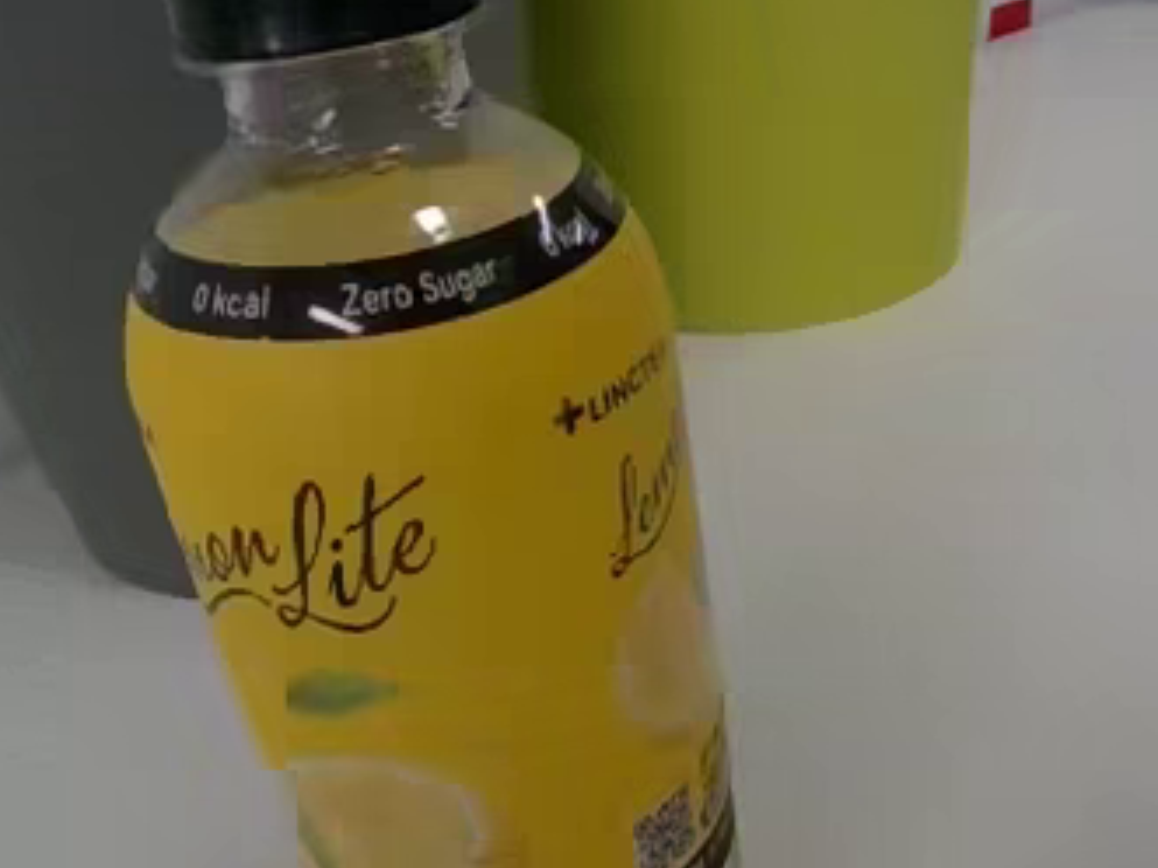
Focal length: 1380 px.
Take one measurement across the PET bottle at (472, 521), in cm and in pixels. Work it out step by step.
Actual size: about 5.9 cm
Edge pixels: (188, 558), (695, 492)
Size in pixels = sqrt((695 - 188)^2 + (558 - 492)^2) = 511 px
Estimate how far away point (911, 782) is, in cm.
30.3
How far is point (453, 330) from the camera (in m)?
0.13
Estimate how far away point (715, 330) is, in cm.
52.1
